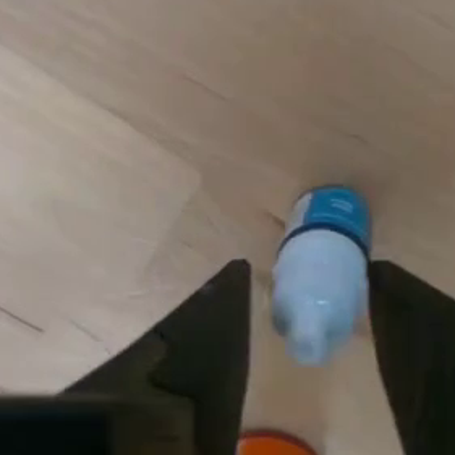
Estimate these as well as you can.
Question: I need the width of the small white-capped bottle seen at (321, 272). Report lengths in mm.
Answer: approximately 17 mm

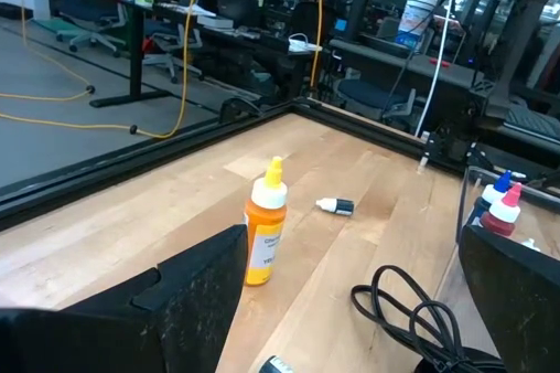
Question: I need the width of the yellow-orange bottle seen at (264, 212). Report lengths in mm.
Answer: approximately 30 mm

